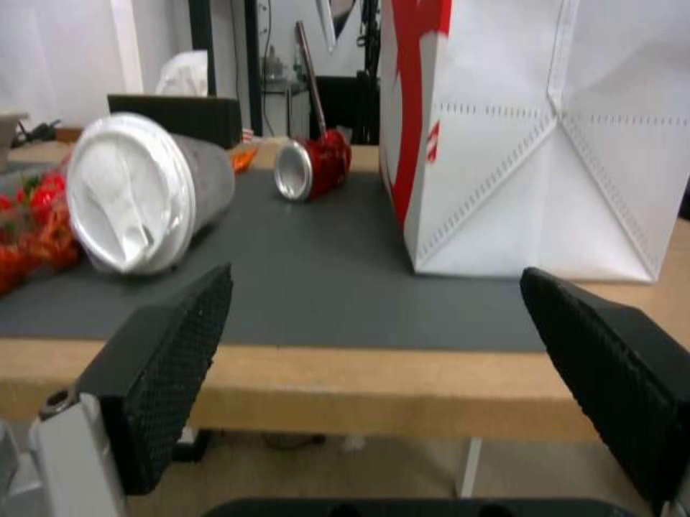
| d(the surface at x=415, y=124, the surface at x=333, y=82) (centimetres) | 254.4 |
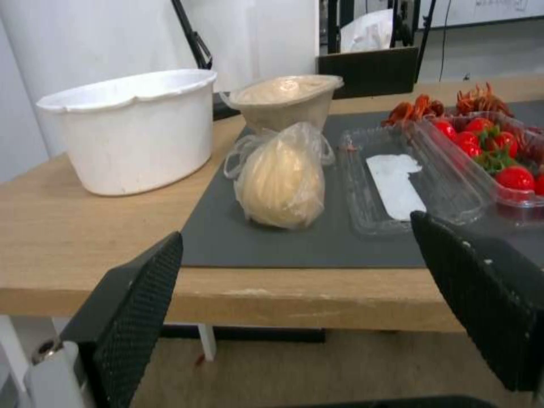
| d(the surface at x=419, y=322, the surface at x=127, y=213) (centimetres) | 30.4 |
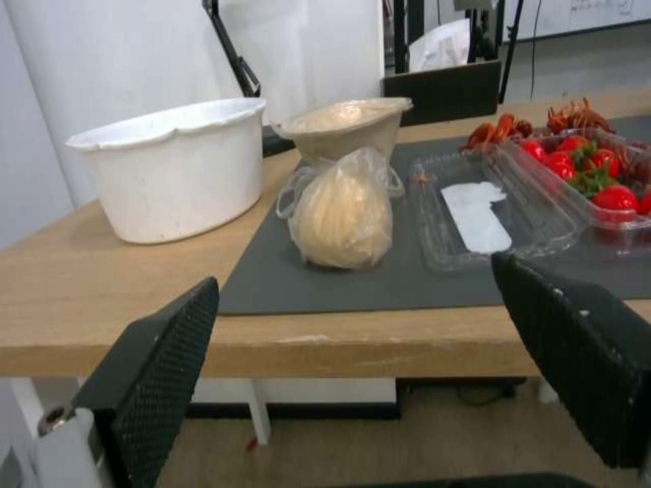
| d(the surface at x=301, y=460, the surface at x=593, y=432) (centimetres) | 104.8 |
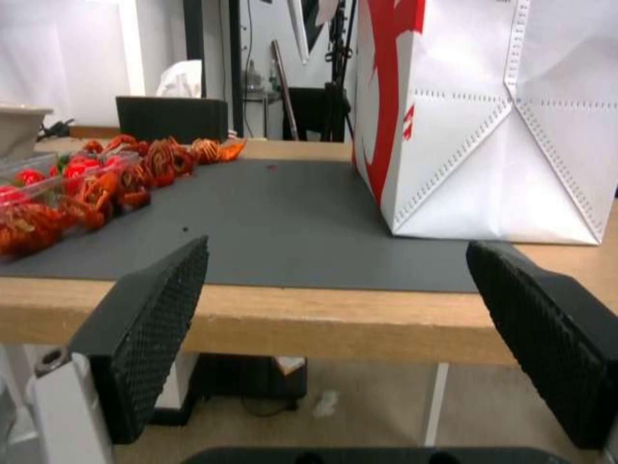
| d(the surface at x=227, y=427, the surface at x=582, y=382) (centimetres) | 115.5 |
